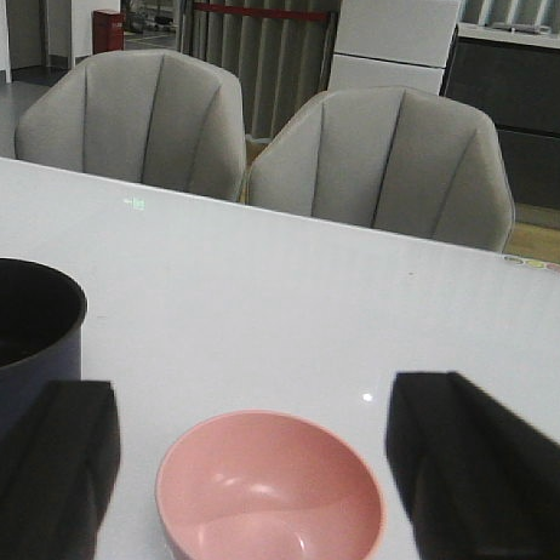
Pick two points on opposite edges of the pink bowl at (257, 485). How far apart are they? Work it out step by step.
Physical size ≈ 14.1 cm
Edge pixels: (156, 486), (377, 486)
Apparent size = 377 − 156 = 221 px
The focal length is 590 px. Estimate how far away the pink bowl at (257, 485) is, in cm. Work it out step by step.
Distance from the camera = focal length × physical size ÷ apparent size = 590 × 14.1 ÷ 221 = 37.6 cm
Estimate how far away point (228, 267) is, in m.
0.741
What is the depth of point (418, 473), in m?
0.093
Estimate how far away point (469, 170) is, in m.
1.042
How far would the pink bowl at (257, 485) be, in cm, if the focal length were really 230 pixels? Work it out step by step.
Distance from the camera = focal length × physical size ÷ apparent size = 230 × 14.1 ÷ 221 = 14.7 cm
